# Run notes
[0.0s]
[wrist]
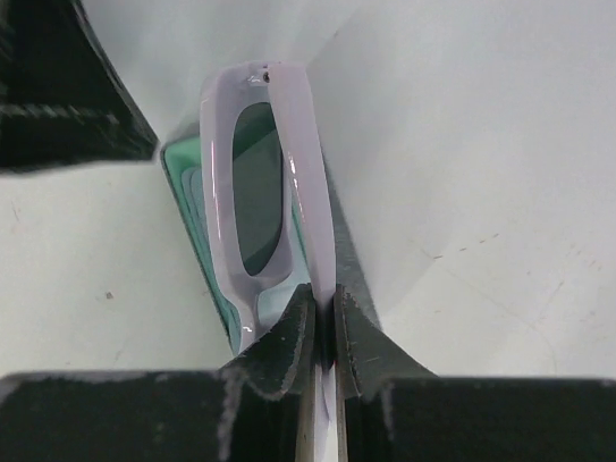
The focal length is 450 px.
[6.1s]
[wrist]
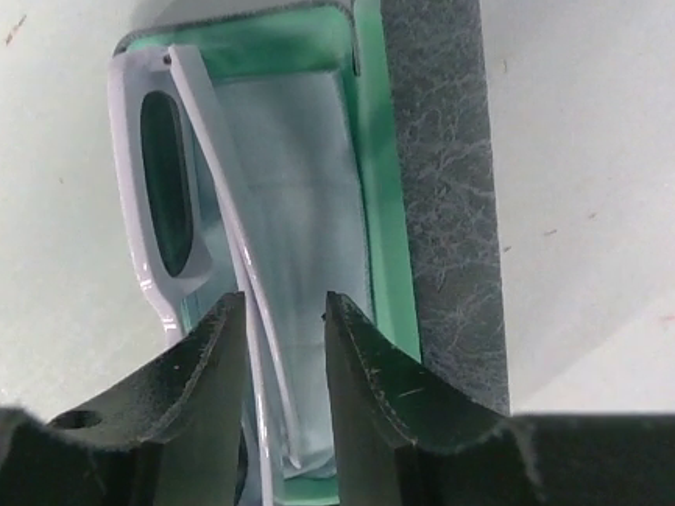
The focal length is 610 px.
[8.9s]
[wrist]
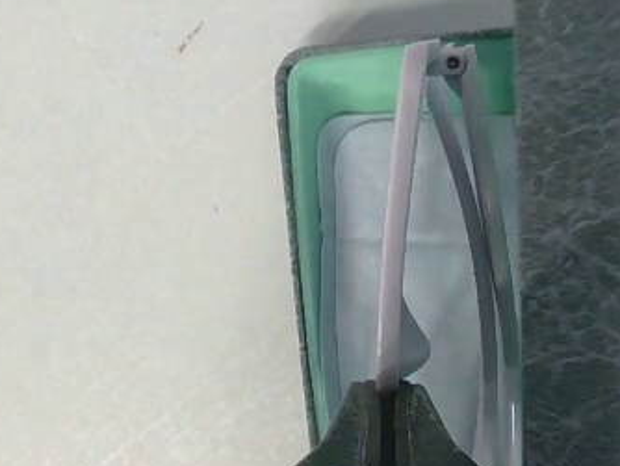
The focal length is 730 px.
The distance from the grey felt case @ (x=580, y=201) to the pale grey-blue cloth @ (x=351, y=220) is 10.4 centimeters.
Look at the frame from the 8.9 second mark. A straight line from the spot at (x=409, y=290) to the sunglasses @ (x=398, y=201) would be 3.9 centimeters long.
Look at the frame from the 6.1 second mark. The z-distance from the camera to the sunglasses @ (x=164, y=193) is 16.9 centimeters.
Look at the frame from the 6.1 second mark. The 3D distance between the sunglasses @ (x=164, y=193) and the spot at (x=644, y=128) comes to 15.4 centimeters.
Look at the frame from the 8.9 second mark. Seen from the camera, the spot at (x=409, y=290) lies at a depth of 19.5 centimeters.
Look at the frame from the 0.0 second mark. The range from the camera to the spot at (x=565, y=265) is 31.0 centimeters.
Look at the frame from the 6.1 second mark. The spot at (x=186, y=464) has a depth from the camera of 6.1 centimeters.
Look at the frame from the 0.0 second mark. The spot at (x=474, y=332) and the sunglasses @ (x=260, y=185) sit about 22.7 centimeters from each other.
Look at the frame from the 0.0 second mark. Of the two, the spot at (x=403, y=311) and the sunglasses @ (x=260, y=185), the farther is the spot at (x=403, y=311).
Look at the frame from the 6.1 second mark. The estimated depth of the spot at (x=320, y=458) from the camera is 21.8 centimeters.
